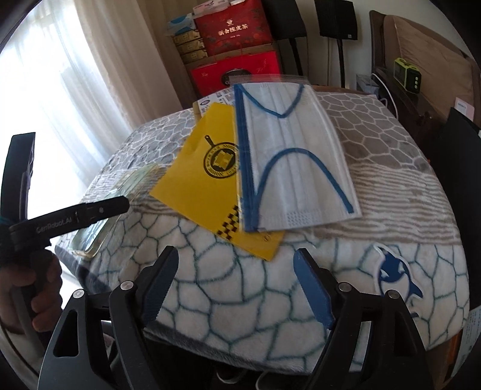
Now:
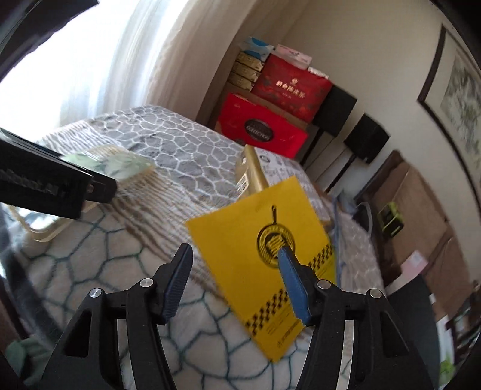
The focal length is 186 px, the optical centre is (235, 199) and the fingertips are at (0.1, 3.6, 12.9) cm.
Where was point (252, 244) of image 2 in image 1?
[202, 172]
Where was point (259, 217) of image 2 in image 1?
[199, 151]
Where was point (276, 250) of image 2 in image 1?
[224, 163]
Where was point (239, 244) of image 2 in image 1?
[192, 180]
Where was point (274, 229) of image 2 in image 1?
[214, 150]
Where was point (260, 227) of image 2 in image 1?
[202, 157]
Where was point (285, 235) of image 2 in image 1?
[226, 148]
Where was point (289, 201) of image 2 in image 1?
[217, 122]
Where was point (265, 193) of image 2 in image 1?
[195, 132]
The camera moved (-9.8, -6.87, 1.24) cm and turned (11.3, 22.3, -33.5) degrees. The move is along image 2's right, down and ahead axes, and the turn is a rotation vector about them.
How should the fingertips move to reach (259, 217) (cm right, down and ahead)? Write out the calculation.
In image 1: (199, 151)
Lens distortion: small
Corrected for the turn = (199, 151) rotated by (-11.3, -22.3, 33.5) degrees = (149, 149)
Parallax in x = 149 - 259 = -110 px
Pixels from centre = 149 - 235 = -86 px
Depth = (focal length · move right - pixels from centre · move ahead) / parallax = (186 · (-9.8) - (-86) · 1.24) / (-110) = (-1822.8 - (-106.64)) / (-110) = -1716.16 / (-110) = 15.6 cm
Right of the camera = (x - centre x) · depth / focal length = (259 - 235) · 15.6 / 186 = 2.0 cm
Down from the camera = (y - centre y) · depth / focal length = (217 - 199) · 15.6 / 186 = 1.5 cm
From the fingertips = (right, down, depth) - fingertips = (2.0, 1.5, 15.6) - (0.1, 3.6, 12.9) = (1.9, -2.1, 2.7) cm
Between the fingers? no
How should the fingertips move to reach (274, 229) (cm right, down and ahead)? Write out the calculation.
In image 1: (214, 150)
Lens distortion: small
Corrected for the turn = (214, 150) rotated by (-11.3, -22.3, 33.5) degrees = (163, 158)
Parallax in x = 163 - 274 = -111 px
Pixels from centre = 163 - 235 = -72 px
Depth = (focal length · move right - pixels from centre · move ahead) / parallax = (186 · (-9.8) - (-72) · 1.24) / (-111) = (-1822.8 - (-89.28)) / (-111) = -1733.52 / (-111) = 15.6 cm
Right of the camera = (x - centre x) · depth / focal length = (274 - 235) · 15.6 / 186 = 3.3 cm
Down from the camera = (y - centre y) · depth / focal length = (229 - 199) · 15.6 / 186 = 2.5 cm
From the fingertips = (right, down, depth) - fingertips = (3.3, 2.5, 15.6) - (0.1, 3.6, 12.9) = (3.2, -1.1, 2.7) cm
Between the fingers? no
